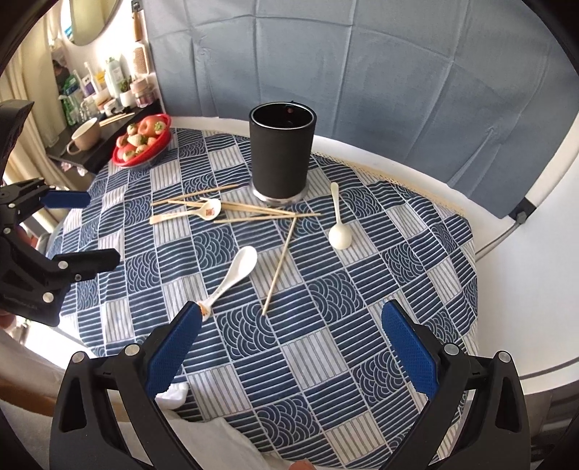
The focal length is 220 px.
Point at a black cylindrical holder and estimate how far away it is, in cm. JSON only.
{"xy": [292, 147], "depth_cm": 31.6}
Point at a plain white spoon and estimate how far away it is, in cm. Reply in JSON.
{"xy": [244, 261], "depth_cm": 33.1}
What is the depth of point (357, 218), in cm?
41.2
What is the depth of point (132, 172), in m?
0.453
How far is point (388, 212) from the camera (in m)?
0.425
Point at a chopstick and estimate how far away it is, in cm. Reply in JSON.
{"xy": [292, 227], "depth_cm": 38.8}
